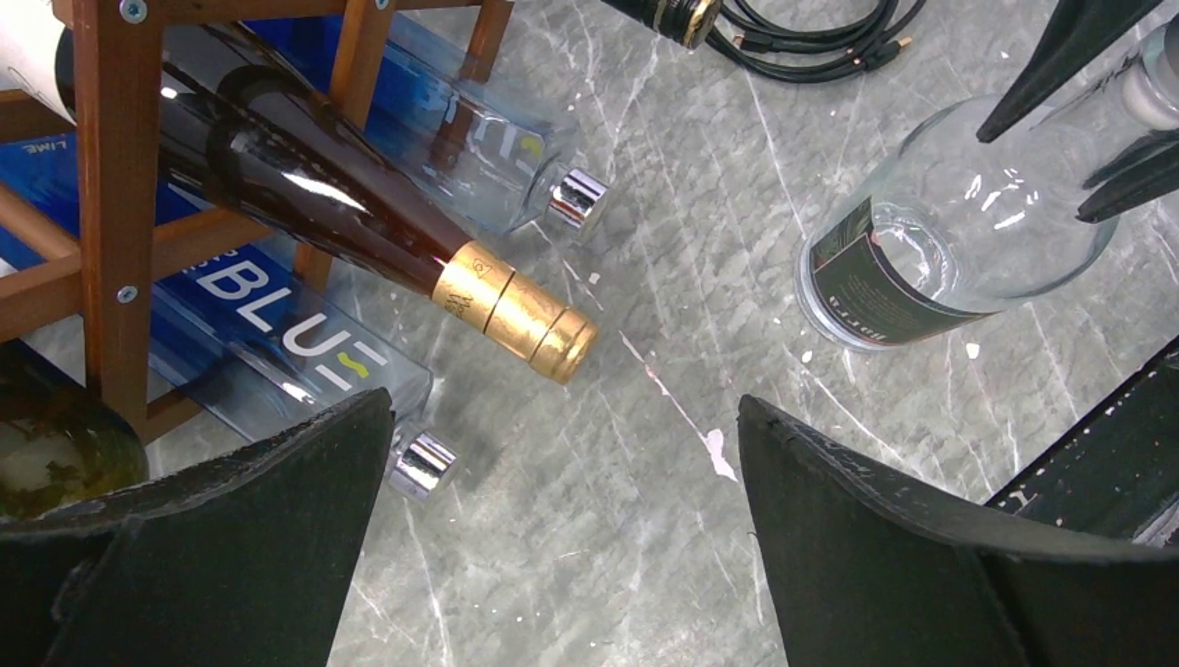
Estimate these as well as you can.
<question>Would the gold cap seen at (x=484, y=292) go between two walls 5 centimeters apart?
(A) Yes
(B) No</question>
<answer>A</answer>
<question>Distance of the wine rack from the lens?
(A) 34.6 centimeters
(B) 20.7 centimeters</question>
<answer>B</answer>
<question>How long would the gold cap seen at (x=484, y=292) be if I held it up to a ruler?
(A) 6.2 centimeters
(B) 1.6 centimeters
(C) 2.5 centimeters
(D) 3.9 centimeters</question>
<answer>A</answer>
